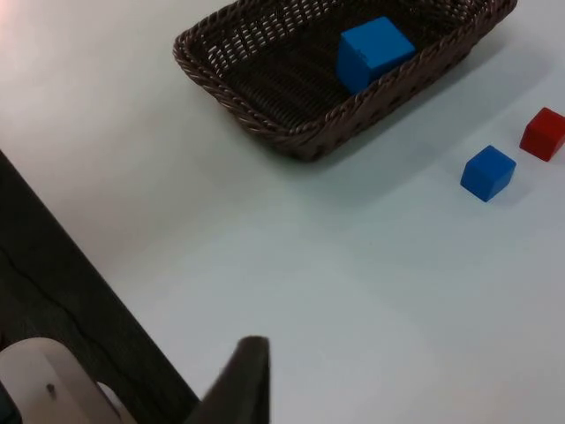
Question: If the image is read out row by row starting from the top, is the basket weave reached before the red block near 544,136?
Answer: yes

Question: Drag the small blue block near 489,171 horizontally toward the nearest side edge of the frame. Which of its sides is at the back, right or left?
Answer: left

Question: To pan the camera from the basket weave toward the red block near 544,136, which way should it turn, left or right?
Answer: right

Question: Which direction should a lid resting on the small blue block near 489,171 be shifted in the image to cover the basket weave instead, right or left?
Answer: left

